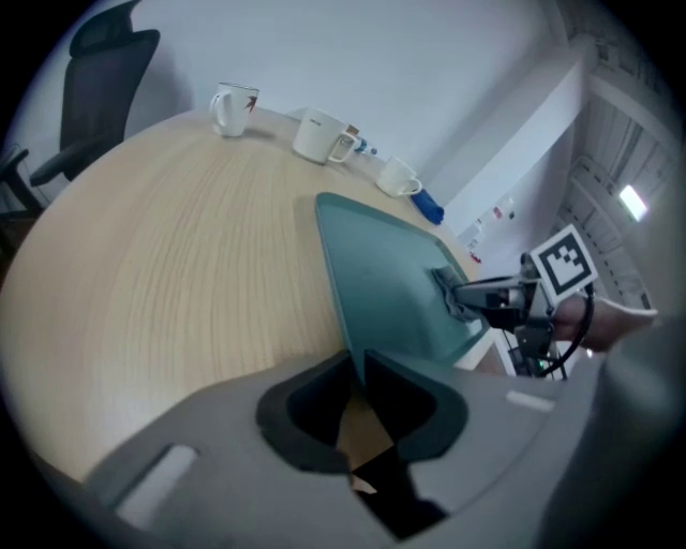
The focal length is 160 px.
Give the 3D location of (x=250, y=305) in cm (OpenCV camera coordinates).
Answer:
(-6.4, 2.2, 9.8)

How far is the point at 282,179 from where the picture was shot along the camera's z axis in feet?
0.665

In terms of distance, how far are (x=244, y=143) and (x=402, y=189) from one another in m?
0.378

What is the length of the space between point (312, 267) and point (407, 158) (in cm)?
107.2

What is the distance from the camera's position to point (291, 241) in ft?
0.484

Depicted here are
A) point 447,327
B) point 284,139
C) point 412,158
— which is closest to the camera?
point 447,327

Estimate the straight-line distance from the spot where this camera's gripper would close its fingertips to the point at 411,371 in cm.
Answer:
4.7

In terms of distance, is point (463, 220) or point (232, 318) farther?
point (463, 220)

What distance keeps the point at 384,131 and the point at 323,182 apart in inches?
30.31

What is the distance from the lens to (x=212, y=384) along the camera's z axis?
2.42 inches

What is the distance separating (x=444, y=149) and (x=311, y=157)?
1060mm

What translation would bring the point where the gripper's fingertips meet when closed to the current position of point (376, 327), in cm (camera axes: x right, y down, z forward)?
(2.1, -0.3, 3.4)

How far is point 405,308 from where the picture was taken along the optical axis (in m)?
0.169

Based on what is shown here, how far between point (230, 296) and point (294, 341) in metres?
0.052

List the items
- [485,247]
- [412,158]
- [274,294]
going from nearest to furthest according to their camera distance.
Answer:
[274,294] → [412,158] → [485,247]

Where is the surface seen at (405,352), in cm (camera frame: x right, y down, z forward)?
(5.8, 7.7, 14.3)

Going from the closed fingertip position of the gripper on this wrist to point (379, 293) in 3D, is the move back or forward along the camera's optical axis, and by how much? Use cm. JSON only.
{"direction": "forward", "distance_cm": 5.4}

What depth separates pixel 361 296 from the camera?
15.3cm

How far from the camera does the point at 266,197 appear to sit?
0.164 metres

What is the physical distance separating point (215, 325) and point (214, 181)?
0.528 feet

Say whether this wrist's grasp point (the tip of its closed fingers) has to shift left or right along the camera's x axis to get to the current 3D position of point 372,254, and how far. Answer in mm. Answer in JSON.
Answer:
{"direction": "right", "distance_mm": 25}

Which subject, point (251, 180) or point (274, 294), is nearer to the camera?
point (274, 294)

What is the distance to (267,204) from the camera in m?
0.160

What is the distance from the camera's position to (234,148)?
0.192 m

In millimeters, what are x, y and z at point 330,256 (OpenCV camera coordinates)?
(-15, -16, 161)

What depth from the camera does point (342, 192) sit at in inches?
10.65

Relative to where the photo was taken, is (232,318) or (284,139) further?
(284,139)
